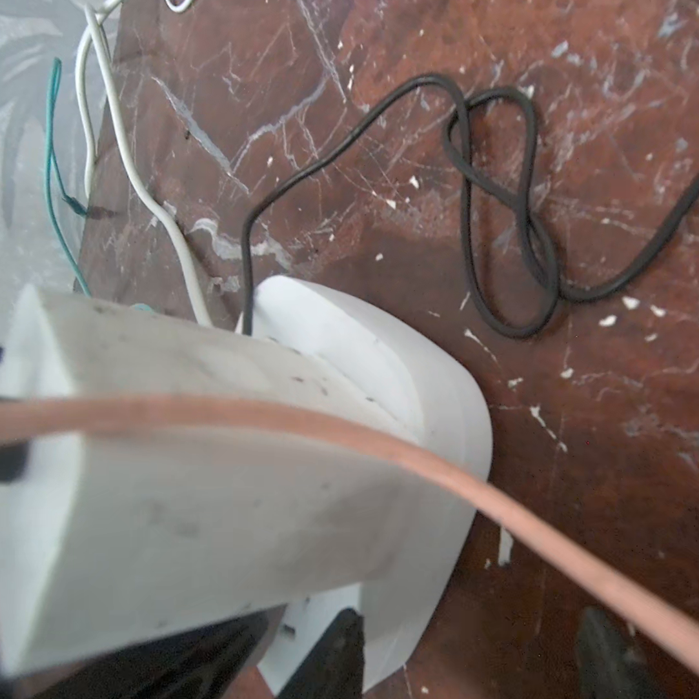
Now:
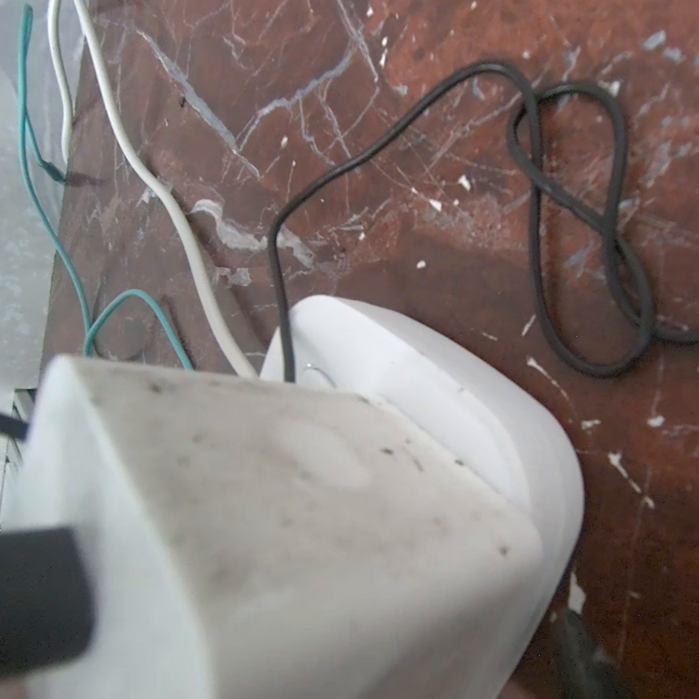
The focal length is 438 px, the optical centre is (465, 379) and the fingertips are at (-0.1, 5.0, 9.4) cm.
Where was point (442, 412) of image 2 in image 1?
[361, 361]
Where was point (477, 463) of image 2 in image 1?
[385, 400]
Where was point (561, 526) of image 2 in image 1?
[461, 457]
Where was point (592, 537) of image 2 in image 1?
[517, 485]
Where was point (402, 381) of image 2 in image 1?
[333, 339]
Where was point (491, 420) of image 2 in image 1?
[397, 363]
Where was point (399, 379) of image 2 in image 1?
[331, 338]
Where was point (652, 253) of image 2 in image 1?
[561, 227]
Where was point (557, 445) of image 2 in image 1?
[464, 390]
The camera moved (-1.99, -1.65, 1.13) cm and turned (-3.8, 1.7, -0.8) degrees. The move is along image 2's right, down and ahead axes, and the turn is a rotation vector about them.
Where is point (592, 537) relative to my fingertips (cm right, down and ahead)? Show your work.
In image 1: (517, 485)
Lens distortion: small
With the camera's turn undone = (517, 485) rotated by (3.8, -1.7, 0.8) degrees = (502, 455)
Parallax in x = 502 − 592 = -90 px
Pixels from centre = 502 − 465 = 37 px
Depth = (focal length × move right − pixels from centre × move ahead) / parallax = (438 × (-1.99) − 37 × 1.13) / (-90) = (-871.62 − 41.81) / (-90) = -913.43 / (-90) = 10.1 cm
Right of the camera ≈ 3.0 cm
Down from the camera ≈ 3.5 cm
From the fingertips = (right, down, depth) − fingertips = (3.0, 3.5, 10.1) − (-0.1, 5.0, 9.4) = (3.1, -1.5, 0.7) cm
Between the fingers? maybe
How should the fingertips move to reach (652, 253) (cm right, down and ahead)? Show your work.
In image 1: (561, 227)
Lens distortion: small
With the camera's turn undone = (561, 227) rotated by (3.8, -1.7, 0.8) degrees = (552, 196)
Parallax in x = 552 − 652 = -100 px
Pixels from centre = 552 − 465 = 87 px
Depth = (focal length × move right − pixels from centre × move ahead) / parallax = (438 × (-1.99) − 87 × 1.13) / (-100) = (-871.62 − 98.31) / (-100) = -969.93 / (-100) = 9.7 cm
Right of the camera ≈ 4.2 cm
Down from the camera ≈ -2.6 cm
From the fingertips = (right, down, depth) − fingertips = (4.2, -2.6, 9.7) − (-0.1, 5.0, 9.4) = (4.3, -7.6, 0.3) cm
Between the fingers? no
